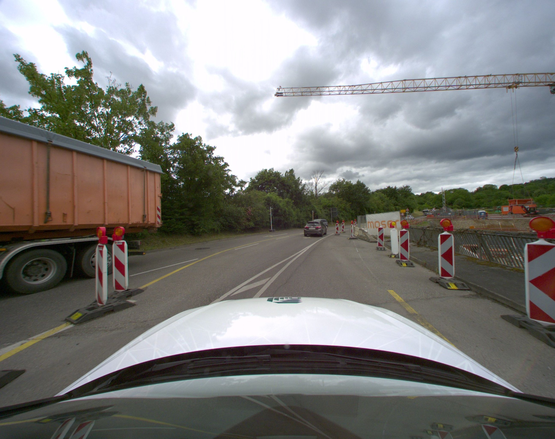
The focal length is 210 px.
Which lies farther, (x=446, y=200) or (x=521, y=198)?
(x=446, y=200)

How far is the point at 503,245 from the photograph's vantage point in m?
5.95

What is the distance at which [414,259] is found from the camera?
7434mm

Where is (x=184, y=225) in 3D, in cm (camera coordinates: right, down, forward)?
(-785, 58, 1689)

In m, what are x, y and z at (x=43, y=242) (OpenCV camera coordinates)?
(-5.66, 0.57, 4.94)

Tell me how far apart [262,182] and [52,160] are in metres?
32.6

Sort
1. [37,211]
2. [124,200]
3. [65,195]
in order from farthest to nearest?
[124,200] → [65,195] → [37,211]

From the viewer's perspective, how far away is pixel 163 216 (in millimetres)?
8387

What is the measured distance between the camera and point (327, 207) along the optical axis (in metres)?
45.7

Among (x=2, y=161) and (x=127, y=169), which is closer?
(x=2, y=161)

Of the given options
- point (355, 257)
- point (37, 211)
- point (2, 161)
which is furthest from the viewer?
point (355, 257)

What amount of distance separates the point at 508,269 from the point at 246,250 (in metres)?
9.67

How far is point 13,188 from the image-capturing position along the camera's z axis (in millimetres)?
4500

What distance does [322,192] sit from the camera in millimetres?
46658

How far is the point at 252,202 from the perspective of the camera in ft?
81.4

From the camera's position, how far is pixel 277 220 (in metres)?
28.2

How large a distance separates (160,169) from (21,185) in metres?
3.95

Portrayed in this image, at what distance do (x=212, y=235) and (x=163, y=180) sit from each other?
1106 cm

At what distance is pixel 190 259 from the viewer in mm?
8584

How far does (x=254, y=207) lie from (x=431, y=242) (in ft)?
56.9

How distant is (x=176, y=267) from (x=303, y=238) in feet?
41.3

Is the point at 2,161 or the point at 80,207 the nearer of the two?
the point at 2,161

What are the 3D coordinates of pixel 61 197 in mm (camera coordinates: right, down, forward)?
(-5595, -508, 5286)
